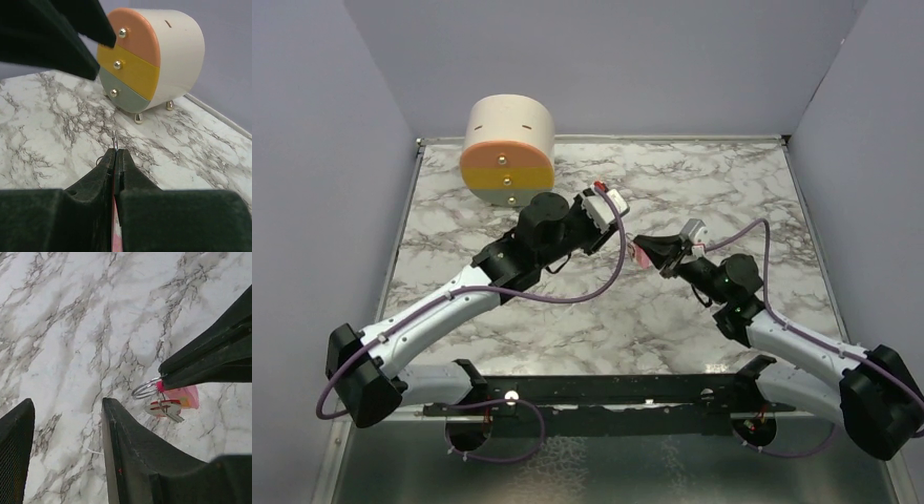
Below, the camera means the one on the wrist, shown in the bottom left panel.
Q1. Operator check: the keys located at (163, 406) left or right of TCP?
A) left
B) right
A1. B

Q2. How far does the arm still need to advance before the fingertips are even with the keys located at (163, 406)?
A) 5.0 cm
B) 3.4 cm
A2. B

